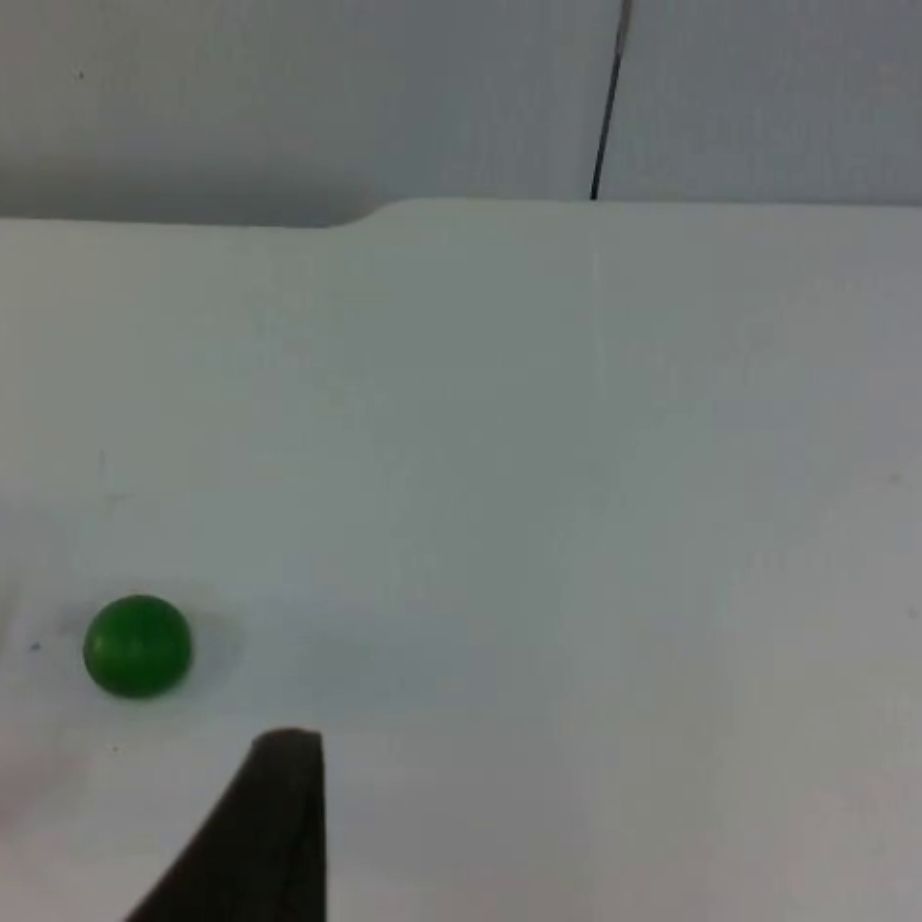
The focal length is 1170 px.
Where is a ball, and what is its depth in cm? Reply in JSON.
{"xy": [137, 644], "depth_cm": 48.0}
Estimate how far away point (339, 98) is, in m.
0.652
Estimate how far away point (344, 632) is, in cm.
52.2
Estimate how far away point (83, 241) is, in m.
0.683
